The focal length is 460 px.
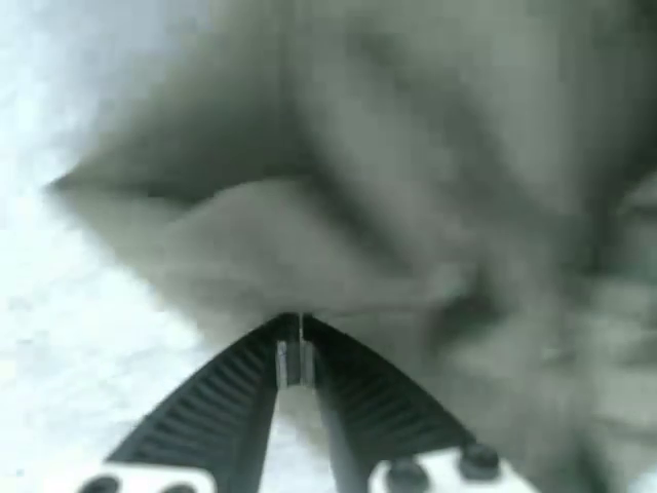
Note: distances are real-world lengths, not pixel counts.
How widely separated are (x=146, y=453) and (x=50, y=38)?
91 millimetres

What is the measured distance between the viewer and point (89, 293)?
0.436 feet

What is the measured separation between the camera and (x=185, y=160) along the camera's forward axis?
112 millimetres

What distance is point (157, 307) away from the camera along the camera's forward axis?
135mm

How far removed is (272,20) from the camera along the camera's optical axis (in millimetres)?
104

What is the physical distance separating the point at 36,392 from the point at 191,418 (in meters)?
0.091

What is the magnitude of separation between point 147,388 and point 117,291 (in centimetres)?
3.7

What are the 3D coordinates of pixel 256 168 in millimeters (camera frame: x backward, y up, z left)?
(-114, 19, 17)

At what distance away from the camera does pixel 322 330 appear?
0.122 metres

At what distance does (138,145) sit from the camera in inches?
4.51

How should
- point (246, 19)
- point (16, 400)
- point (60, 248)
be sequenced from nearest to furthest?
point (246, 19) < point (60, 248) < point (16, 400)

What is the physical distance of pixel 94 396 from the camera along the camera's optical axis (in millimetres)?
150

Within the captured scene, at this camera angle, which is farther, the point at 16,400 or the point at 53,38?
the point at 16,400

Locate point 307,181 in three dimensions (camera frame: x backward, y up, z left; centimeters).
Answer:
(-11.6, 1.7, 0.5)

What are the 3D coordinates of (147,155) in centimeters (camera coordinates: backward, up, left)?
(-11.5, 2.3, 4.5)

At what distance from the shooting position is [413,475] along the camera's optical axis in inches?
2.90

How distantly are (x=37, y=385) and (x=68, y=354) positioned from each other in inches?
0.68

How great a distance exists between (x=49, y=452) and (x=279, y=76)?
14.9 cm

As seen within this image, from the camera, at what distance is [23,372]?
0.145 metres

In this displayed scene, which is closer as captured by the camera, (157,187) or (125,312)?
(157,187)

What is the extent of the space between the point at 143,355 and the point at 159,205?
54mm

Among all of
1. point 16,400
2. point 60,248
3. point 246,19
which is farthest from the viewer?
point 16,400
